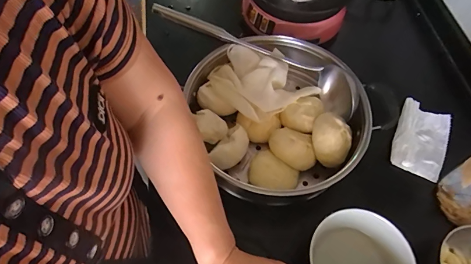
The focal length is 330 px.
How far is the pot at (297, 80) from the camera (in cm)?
52.6
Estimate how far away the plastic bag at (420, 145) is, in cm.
54.7
